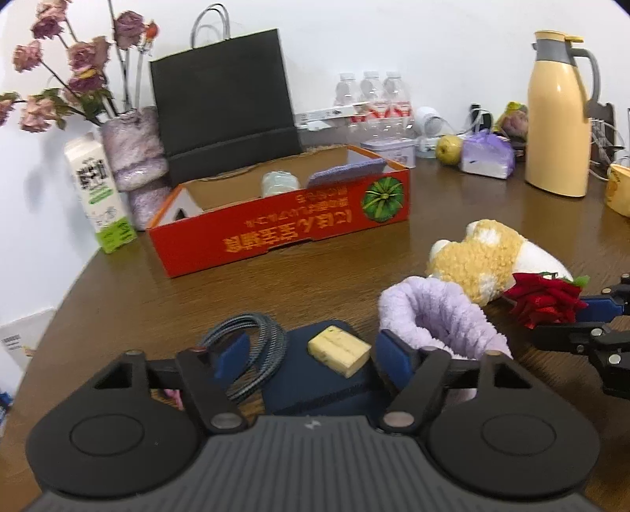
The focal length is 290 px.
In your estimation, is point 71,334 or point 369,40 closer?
point 71,334

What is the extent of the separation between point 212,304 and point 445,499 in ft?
0.93

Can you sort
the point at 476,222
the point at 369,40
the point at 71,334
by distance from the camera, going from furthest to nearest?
the point at 369,40
the point at 71,334
the point at 476,222

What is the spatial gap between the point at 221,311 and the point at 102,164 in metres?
0.40

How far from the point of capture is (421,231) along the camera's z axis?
0.35 meters

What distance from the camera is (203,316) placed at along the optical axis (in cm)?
27.3

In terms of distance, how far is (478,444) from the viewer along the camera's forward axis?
0.04 m

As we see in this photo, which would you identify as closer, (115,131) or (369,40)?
(115,131)

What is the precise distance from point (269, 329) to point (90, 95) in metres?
0.54

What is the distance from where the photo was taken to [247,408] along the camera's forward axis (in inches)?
6.98

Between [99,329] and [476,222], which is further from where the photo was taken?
[99,329]

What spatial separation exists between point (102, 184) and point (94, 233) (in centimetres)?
9.7

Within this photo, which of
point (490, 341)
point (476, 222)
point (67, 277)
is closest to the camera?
point (490, 341)

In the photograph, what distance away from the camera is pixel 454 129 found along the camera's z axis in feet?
2.34

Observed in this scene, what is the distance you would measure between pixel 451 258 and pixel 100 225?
1.842 feet

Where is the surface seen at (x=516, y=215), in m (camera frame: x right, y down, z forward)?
(0.297, -0.069, 0.351)

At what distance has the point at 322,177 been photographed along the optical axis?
303mm

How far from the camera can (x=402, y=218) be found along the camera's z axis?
0.37 meters

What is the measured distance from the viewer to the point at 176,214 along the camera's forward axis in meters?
0.41

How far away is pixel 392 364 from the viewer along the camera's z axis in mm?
113

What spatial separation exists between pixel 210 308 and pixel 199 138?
357mm

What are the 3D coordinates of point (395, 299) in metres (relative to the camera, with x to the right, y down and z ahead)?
(0.050, 0.022, 0.173)

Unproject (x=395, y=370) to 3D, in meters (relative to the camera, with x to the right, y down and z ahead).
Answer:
(0.033, 0.043, 0.110)
